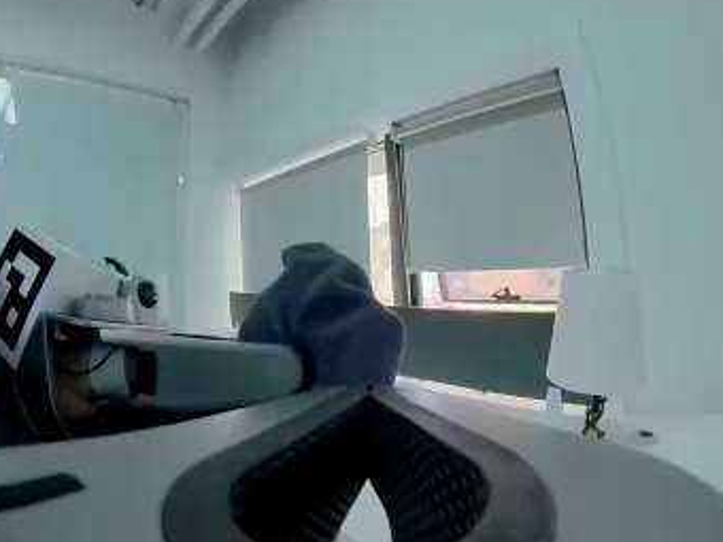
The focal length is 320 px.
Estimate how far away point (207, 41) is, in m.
1.950
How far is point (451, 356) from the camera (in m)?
0.945
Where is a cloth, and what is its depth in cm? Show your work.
Location: (320, 315)
Edges: (271, 285), (398, 370)
Apparent span = √((398 - 271)² + (370 - 285)²) = 153 px
Real span ≈ 7.5 cm
Distance from the camera = focal length × real span / apparent span = 320 × 7.5 / 153 = 15.7 cm
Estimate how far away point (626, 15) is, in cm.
66.7
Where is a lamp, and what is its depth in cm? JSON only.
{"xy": [594, 332], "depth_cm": 41.6}
